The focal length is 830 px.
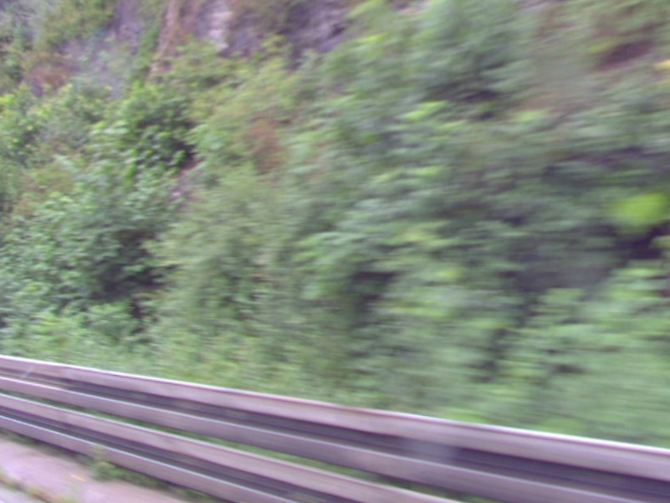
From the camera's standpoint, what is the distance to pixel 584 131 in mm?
6212

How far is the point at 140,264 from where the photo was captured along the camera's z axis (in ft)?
39.6

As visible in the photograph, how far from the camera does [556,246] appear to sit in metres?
5.55

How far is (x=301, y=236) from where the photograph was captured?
307 inches

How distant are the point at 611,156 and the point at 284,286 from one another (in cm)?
346

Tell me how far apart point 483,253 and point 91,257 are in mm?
6742

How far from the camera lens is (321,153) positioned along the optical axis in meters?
8.58

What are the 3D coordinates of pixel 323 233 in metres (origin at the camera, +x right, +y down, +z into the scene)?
(-0.07, -0.14, 6.92)

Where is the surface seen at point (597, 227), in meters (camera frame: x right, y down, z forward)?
(1.79, -0.16, 5.50)

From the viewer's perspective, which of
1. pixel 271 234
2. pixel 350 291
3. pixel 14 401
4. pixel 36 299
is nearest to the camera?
pixel 350 291

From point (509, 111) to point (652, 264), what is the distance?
3159mm

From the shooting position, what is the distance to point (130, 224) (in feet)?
39.6

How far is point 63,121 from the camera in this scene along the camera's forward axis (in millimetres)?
18548

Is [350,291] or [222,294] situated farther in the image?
[222,294]

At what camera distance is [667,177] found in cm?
565

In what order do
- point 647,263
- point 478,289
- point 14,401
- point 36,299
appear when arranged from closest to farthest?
point 647,263, point 478,289, point 14,401, point 36,299

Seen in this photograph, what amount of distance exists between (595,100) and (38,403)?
5618 millimetres

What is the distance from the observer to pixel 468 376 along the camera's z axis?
5798 mm

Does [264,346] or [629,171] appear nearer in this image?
[629,171]

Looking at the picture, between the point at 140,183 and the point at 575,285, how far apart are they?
27.3 feet

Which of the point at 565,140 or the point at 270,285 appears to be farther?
the point at 270,285

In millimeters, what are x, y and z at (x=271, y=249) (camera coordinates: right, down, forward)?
(-588, -11, 8625)

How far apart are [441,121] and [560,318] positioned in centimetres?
178
